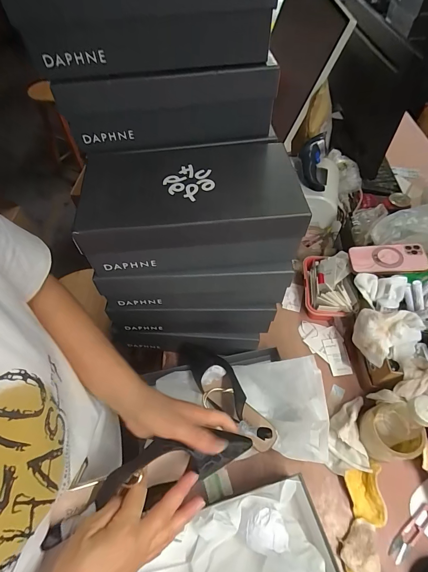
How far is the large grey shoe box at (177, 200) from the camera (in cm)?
45.6
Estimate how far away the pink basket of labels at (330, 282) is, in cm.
71.5
